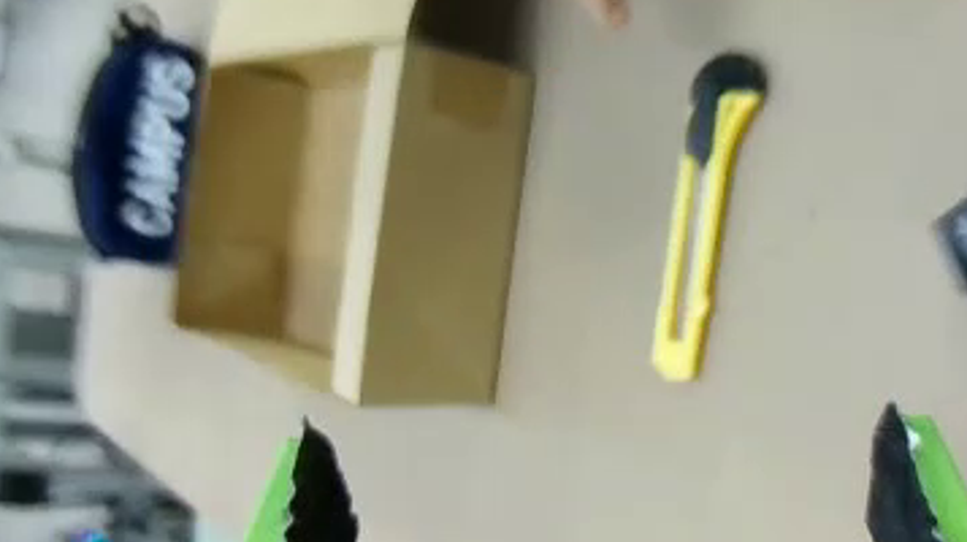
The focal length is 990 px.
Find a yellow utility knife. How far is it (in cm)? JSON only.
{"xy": [732, 79], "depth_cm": 42.5}
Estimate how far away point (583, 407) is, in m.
0.468
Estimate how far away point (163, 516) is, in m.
2.406
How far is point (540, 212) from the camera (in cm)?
51.0
